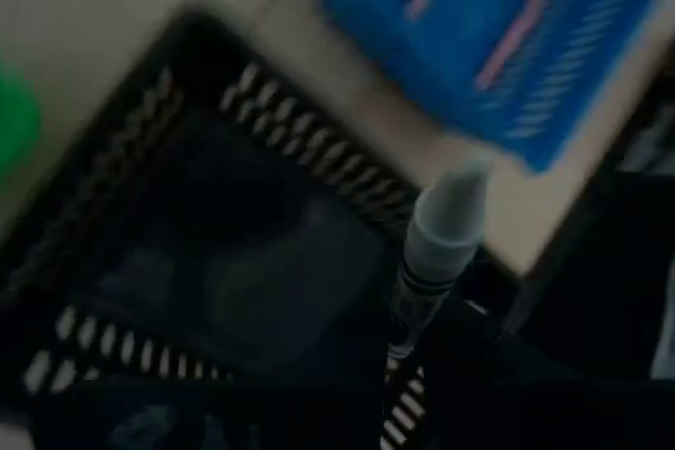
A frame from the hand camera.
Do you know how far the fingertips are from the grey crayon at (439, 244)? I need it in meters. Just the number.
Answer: 0.049
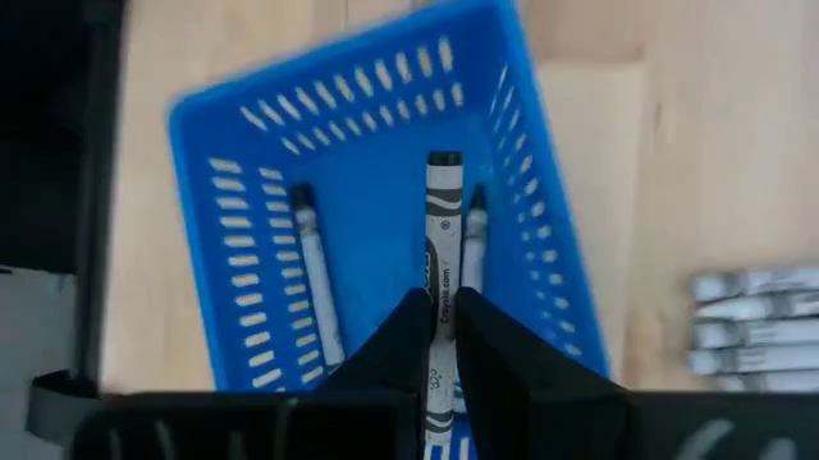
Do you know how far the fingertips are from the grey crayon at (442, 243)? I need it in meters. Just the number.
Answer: 0.019
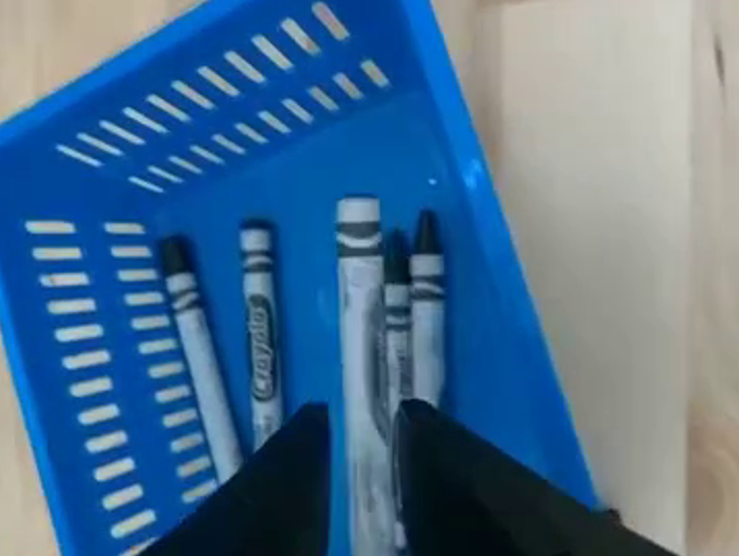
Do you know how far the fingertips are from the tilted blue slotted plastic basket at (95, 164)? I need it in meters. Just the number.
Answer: 0.103
